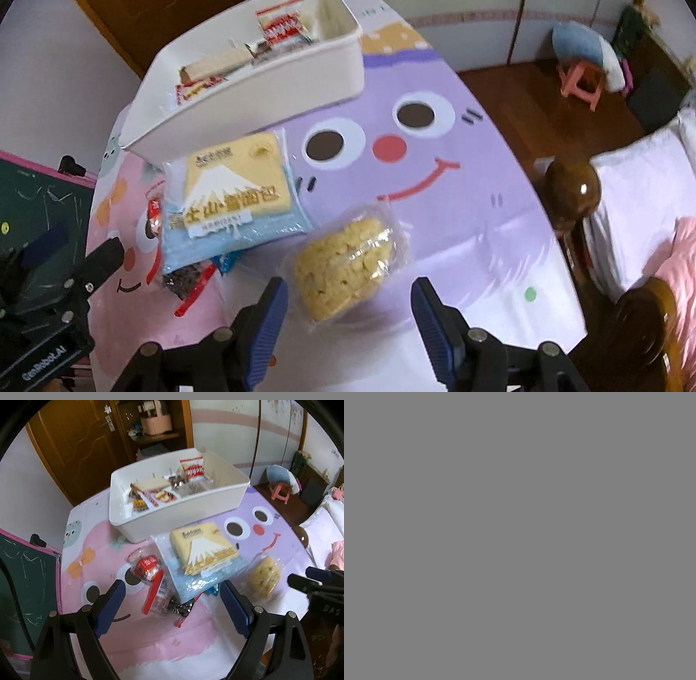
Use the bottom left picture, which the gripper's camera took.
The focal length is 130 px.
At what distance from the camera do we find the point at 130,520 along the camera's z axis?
222 millimetres

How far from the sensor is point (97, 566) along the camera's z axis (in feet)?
0.933

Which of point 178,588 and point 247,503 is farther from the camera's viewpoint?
point 247,503

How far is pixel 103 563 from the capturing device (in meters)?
0.285

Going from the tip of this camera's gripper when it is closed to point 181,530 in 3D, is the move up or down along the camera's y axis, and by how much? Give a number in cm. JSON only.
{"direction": "up", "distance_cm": 6.3}

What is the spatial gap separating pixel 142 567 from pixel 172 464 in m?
0.351

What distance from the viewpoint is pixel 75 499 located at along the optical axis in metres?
1.223

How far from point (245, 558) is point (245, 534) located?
6.1cm

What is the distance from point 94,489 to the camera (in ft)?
4.170

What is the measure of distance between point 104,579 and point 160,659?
0.675ft

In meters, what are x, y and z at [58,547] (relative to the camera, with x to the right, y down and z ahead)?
(-0.983, 0.010, 0.840)

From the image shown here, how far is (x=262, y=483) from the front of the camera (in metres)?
1.321

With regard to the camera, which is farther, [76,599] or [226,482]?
[226,482]

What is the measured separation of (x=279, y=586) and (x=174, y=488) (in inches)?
14.91

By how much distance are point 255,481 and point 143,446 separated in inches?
53.31

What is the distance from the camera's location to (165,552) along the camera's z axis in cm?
23.3

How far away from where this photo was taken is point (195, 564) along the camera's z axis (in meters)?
0.200

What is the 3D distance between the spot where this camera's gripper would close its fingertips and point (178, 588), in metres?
0.069

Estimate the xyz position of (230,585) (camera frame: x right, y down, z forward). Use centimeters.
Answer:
(4.8, 3.1, 9.6)

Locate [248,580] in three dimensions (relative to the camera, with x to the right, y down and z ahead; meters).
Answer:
(0.139, 0.062, 0.203)

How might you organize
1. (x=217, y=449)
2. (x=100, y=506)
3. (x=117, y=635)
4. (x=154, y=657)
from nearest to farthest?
1. (x=154, y=657)
2. (x=117, y=635)
3. (x=100, y=506)
4. (x=217, y=449)

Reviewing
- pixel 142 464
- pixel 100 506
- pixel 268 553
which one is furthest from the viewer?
pixel 100 506

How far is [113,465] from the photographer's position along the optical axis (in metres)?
1.146

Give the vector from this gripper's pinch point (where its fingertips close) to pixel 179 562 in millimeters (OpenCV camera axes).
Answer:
(13, -7, 89)

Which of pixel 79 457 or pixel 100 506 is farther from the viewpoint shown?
pixel 79 457

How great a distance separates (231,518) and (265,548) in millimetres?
109

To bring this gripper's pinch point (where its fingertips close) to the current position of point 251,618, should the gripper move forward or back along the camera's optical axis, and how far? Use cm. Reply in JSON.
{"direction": "back", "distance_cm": 7.0}
